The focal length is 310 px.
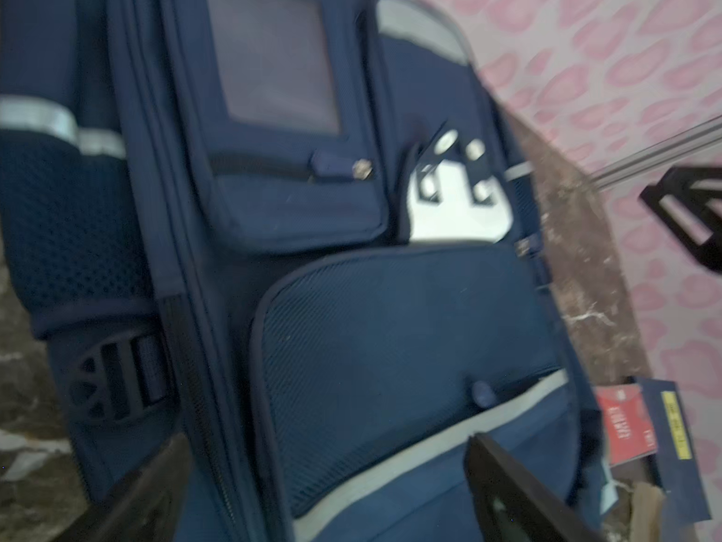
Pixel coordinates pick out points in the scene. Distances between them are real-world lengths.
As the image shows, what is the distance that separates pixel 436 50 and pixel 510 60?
0.30 m

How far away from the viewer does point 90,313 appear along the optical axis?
3.99 inches

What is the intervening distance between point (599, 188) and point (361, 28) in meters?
0.75

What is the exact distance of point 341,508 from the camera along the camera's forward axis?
0.435 feet

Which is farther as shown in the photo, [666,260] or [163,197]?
[666,260]

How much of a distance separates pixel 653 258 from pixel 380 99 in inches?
28.93

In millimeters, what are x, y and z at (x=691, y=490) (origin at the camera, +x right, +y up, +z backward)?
(486, -305, -525)

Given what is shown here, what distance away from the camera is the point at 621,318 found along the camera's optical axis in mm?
591

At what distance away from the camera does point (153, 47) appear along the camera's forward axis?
13.0 centimetres

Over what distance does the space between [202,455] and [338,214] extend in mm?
125

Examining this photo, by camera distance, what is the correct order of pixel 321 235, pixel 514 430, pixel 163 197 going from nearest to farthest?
pixel 163 197 < pixel 321 235 < pixel 514 430

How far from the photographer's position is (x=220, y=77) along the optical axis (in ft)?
0.48

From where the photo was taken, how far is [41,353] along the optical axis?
0.384ft

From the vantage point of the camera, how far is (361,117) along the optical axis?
0.21 m

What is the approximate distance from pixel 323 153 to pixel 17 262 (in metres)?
0.14

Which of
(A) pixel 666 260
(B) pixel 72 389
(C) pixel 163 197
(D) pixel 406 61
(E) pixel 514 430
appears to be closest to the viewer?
(B) pixel 72 389

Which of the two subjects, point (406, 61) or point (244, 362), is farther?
point (406, 61)

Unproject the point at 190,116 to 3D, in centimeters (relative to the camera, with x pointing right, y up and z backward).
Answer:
(-7.6, 6.4, -13.0)

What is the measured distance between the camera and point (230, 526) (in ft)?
0.38

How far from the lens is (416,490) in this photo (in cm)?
15.5

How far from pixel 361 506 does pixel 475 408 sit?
0.10 meters

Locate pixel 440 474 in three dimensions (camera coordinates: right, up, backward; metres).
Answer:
(0.040, -0.097, -0.165)

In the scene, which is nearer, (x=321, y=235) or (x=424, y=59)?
(x=321, y=235)
